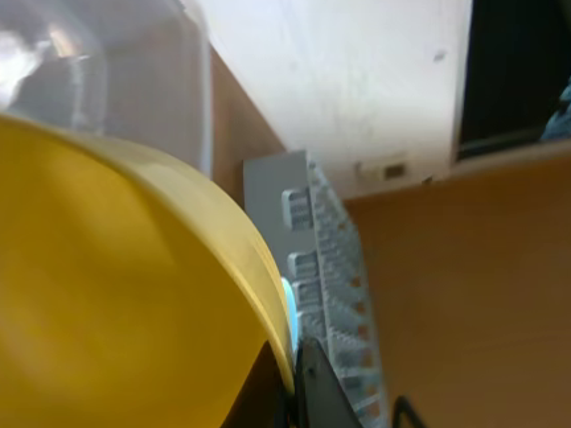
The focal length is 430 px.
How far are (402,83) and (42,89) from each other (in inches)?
24.62

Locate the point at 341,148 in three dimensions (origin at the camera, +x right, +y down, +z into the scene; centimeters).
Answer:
(12.8, -14.9, 97.1)

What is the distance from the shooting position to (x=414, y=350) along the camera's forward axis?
3.358 feet

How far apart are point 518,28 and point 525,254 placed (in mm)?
580

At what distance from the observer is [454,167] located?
1.114 metres

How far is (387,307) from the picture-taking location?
107.9cm

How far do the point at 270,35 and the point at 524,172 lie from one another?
821 mm

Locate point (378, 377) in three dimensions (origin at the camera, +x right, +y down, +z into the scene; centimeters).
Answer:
(21.8, 38.2, 100.1)

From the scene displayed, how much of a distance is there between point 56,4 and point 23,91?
82mm

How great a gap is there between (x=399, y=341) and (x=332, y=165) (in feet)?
1.509

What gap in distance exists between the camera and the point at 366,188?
1.194m

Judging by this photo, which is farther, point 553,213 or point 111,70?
point 553,213

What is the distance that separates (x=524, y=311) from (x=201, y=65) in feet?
3.168

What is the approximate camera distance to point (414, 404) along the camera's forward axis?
98.0 cm

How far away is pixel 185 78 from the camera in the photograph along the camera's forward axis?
31.9 cm

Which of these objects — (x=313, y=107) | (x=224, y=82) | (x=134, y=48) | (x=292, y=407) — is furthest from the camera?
(x=313, y=107)

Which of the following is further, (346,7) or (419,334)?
(419,334)

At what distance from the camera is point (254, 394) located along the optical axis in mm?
68

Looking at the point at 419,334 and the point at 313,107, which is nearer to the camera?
the point at 313,107

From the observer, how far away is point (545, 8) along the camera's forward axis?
0.622m

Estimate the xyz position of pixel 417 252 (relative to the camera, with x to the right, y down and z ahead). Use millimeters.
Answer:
(343, 101, 1112)

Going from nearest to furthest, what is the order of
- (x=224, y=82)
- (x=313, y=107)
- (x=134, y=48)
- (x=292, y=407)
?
(x=292, y=407) < (x=134, y=48) < (x=224, y=82) < (x=313, y=107)

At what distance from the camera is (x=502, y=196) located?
1.102 m
